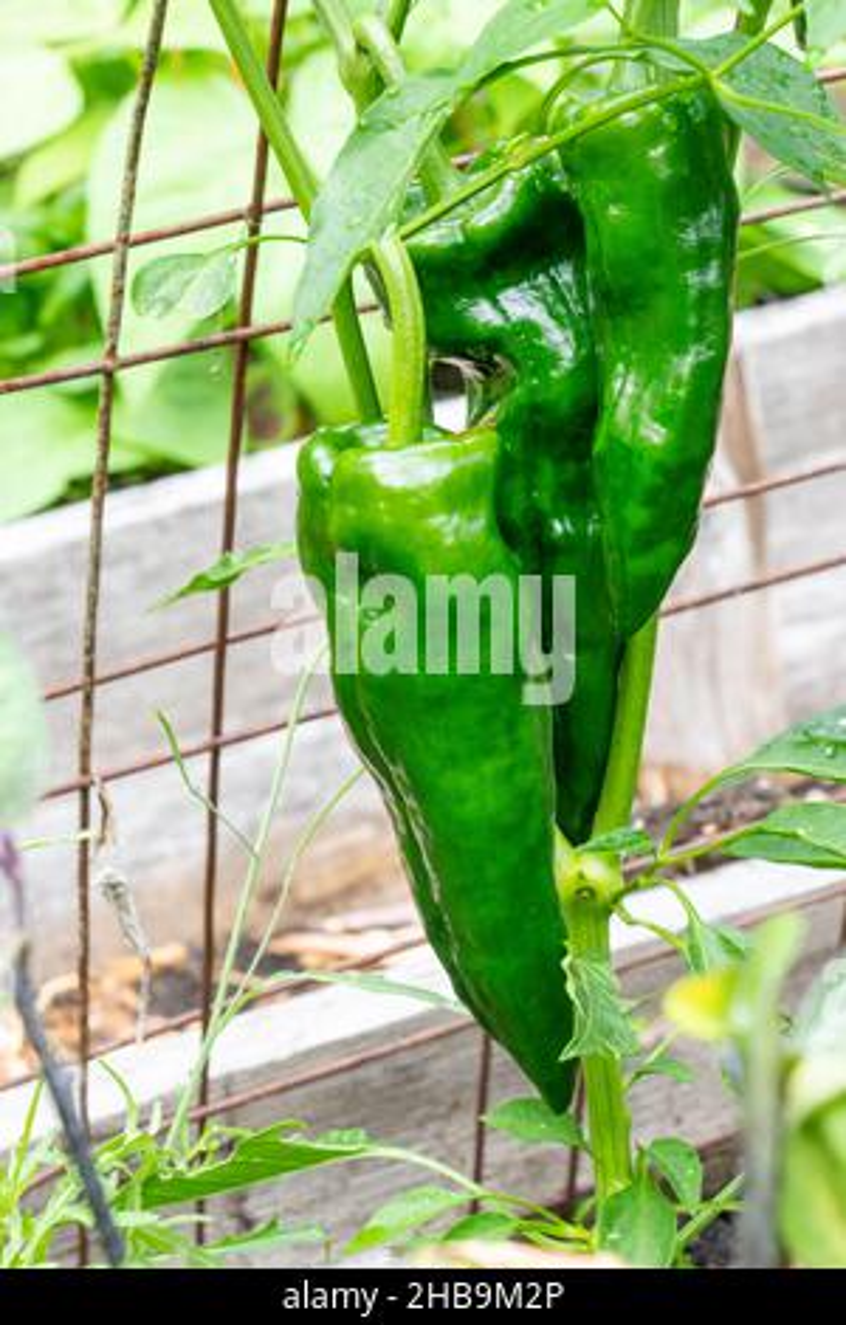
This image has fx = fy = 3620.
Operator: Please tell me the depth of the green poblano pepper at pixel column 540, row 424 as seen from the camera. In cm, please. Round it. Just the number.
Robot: 67
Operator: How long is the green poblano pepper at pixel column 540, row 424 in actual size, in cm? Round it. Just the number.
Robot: 12
